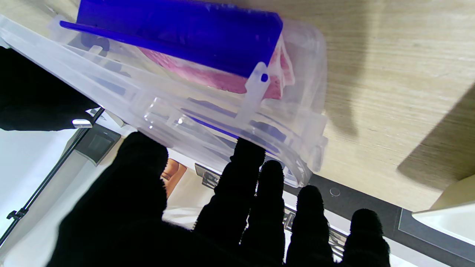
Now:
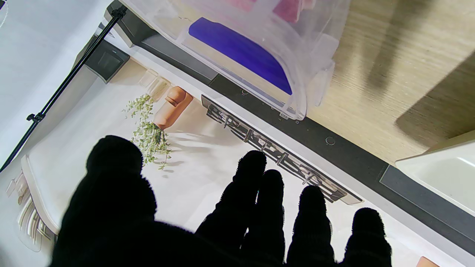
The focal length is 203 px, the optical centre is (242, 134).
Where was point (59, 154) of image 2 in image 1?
[40, 253]
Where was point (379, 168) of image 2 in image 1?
[393, 213]
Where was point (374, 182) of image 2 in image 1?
[393, 231]
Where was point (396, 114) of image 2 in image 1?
[396, 162]
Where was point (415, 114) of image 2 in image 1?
[415, 160]
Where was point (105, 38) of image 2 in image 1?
[97, 122]
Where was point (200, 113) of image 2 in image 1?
[195, 183]
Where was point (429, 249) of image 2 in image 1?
out of view
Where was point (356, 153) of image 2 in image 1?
[363, 200]
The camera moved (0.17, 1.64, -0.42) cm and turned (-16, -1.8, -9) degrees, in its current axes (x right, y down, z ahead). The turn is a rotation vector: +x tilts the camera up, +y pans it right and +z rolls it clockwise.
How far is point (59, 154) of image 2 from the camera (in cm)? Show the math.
In image 1: (40, 253)
Lens distortion: too large to triangulate
Depth by eye ≈ 81.9 cm
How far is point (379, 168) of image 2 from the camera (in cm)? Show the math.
In image 1: (393, 213)
Lens distortion: small
With the camera's turn undone = (393, 213) rotated by (16, 1.8, 9) degrees = (381, 175)
Shift in y = 175 − 168 = 7 px, too small to triangulate
Depth by eye ≈ 45.4 cm
